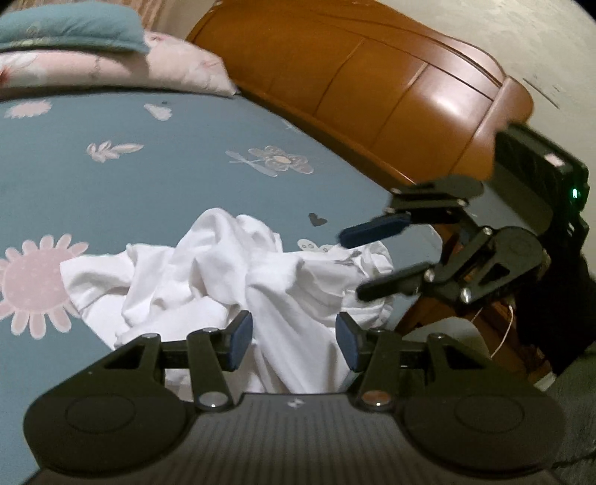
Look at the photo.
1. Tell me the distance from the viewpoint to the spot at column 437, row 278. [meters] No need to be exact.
Approx. 0.15 m.
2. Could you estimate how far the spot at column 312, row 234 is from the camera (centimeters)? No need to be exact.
Approx. 46 cm.
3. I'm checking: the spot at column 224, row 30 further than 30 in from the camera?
Yes.
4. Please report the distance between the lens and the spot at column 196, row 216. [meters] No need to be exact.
Approx. 0.37 m.
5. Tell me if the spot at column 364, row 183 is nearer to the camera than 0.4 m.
No.
